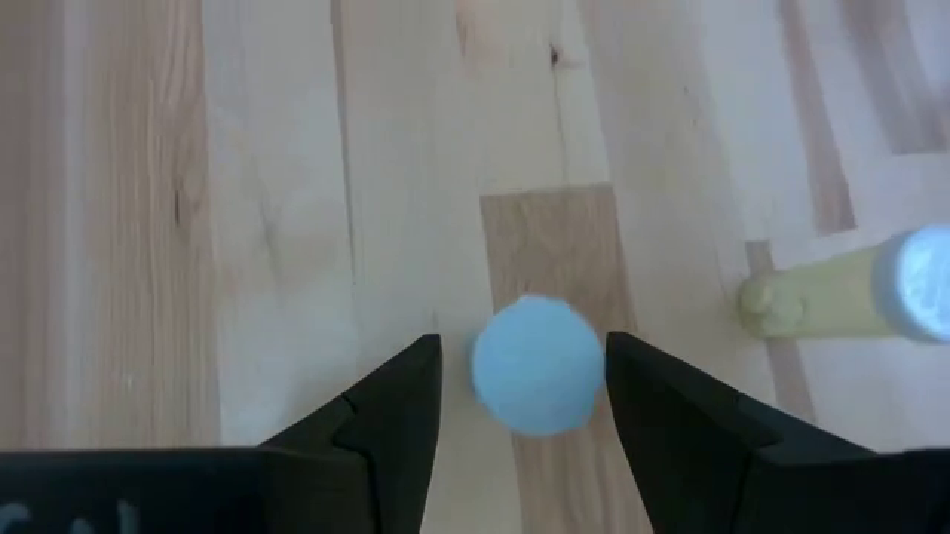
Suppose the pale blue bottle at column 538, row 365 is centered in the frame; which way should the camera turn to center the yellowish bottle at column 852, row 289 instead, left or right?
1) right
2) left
1
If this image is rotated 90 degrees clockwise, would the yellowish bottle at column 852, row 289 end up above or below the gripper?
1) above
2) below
2
